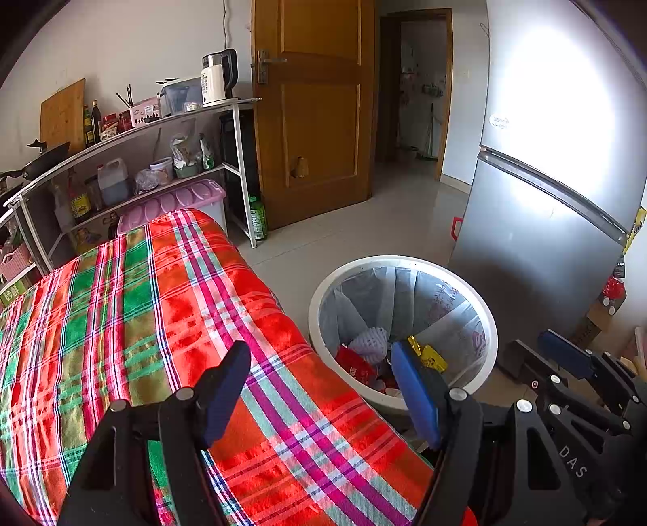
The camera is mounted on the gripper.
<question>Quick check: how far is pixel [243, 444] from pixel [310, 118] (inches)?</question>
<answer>52.5</answer>
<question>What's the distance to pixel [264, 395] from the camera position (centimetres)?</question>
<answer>16.4</answer>
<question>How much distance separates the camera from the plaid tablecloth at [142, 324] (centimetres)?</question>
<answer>20.8</answer>
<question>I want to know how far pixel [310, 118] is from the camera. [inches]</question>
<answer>42.8</answer>
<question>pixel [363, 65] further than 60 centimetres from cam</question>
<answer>yep</answer>
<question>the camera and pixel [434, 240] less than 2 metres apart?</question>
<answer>yep</answer>
